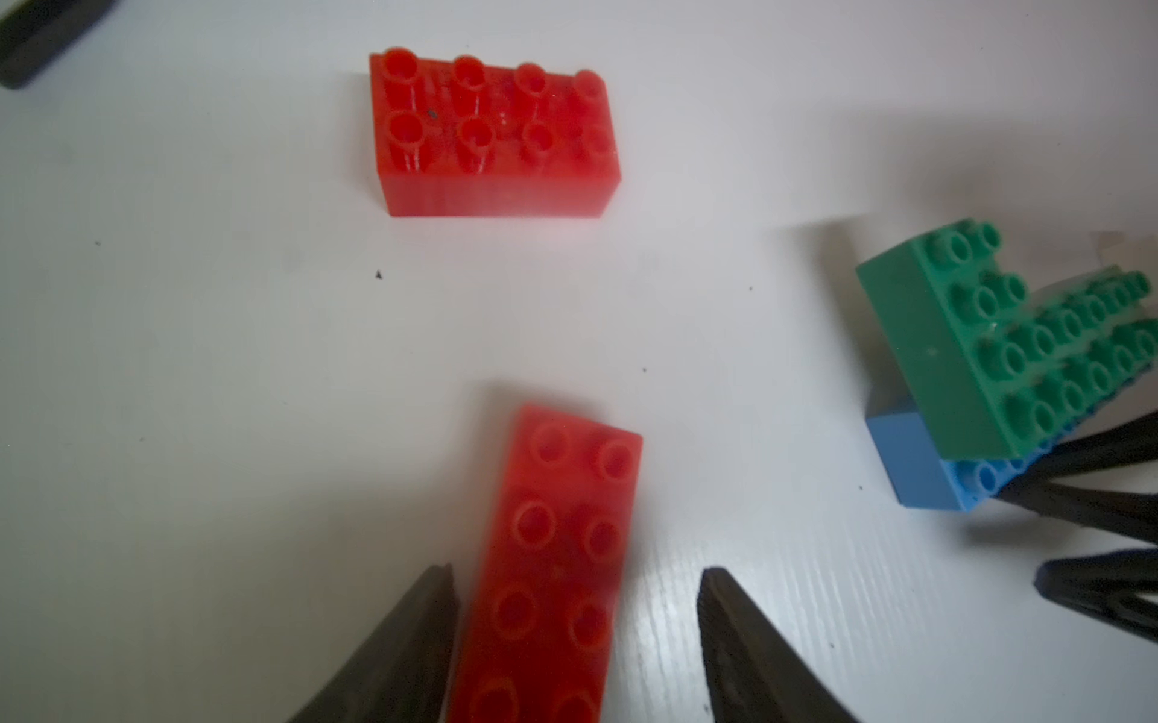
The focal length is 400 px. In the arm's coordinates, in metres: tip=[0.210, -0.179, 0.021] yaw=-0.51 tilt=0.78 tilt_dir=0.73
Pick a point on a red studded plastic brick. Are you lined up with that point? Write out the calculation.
Red studded plastic brick: pixel (563, 532)
Spot straight below the gripper: (578, 588)
Error right in the image ≈ -0.006 m
Error up in the image ≈ 0.013 m
Image right, in the arm's axes = (cos(yaw), sin(yaw)) = (cos(-0.51), sin(-0.51)) = (0.873, -0.488)
Image up, in the arm's axes = (-sin(yaw), cos(yaw)) = (0.488, 0.873)
Move = error right × image right + error up × image up = -0.006 × (0.873, -0.488) + 0.013 × (0.488, 0.873) = (0.001, 0.014) m
Target = tip + move = (0.210, -0.179) + (0.001, 0.014) = (0.211, -0.165) m
Length of the move = √(0.001² + 0.014²) = 0.014 m
Lined up (within 0.02 m)? 0.014 < 0.02, so yes
